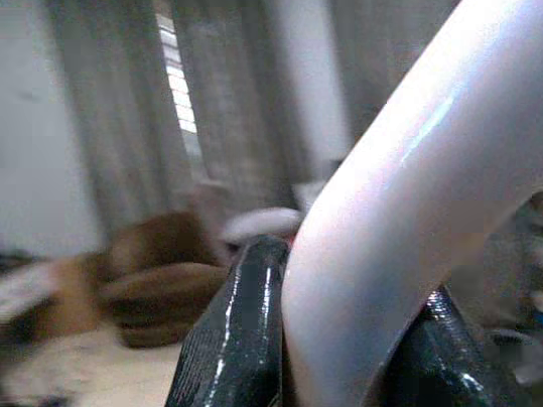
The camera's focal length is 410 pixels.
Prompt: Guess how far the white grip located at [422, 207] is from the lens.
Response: around 5.7 cm

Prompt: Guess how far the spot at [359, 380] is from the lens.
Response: around 6.2 cm

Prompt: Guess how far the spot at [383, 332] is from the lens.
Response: around 6.0 cm

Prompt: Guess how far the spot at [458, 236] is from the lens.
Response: around 5.7 cm

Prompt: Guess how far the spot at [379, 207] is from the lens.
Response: around 5.8 cm

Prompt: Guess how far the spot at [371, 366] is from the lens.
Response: around 6.2 cm

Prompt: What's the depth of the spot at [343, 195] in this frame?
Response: around 6.2 cm

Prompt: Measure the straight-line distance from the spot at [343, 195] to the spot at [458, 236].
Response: around 1.8 cm

